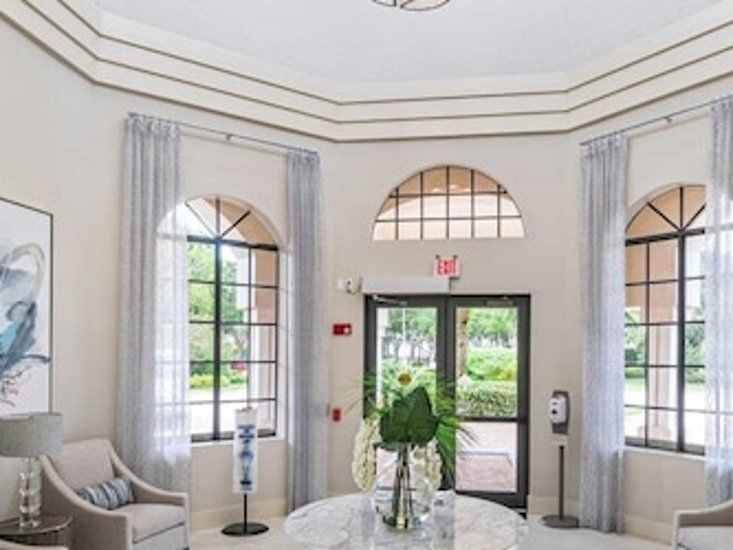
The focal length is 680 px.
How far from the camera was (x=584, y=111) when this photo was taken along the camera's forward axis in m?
6.79

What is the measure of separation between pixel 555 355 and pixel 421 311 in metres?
1.49

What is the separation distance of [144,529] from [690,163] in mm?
5395

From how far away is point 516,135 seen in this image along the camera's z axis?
7.10 m

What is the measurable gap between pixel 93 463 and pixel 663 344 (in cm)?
513

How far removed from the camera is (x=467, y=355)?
717 cm

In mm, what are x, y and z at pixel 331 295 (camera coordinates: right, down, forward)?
(-362, 238, 7223)

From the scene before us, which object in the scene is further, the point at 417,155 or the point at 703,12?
the point at 417,155

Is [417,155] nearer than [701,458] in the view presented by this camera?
No

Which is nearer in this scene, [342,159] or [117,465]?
[117,465]

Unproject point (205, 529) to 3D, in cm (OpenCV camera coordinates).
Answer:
(-152, 242, 635)

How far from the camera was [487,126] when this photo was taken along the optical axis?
7.13 m

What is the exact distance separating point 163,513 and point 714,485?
437 cm

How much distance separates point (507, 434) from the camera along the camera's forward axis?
277 inches

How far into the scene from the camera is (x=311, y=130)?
284 inches

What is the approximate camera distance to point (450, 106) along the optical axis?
7.21 meters

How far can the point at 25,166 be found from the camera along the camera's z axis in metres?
5.23

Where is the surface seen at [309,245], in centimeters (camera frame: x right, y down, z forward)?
(-57, -28, 701)

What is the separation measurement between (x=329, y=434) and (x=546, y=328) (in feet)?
8.24

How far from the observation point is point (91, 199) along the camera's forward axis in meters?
5.97

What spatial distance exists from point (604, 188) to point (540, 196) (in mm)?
722
